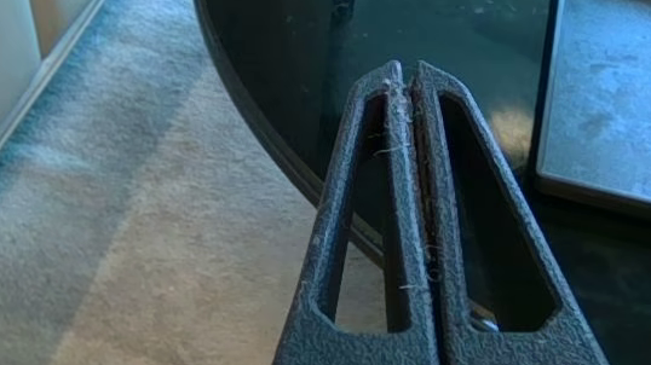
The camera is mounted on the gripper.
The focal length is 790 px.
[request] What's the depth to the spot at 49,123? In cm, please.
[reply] It's roughly 109.0 centimetres from the lens.
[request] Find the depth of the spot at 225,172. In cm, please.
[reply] It's roughly 104.3 centimetres from the lens.
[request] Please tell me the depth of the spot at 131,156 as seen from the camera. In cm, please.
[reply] Maybe 105.5 centimetres.
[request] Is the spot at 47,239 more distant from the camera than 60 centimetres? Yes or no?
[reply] yes
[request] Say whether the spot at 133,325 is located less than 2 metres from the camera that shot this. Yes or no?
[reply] yes
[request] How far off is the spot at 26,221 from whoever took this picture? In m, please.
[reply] Roughly 0.988 metres.
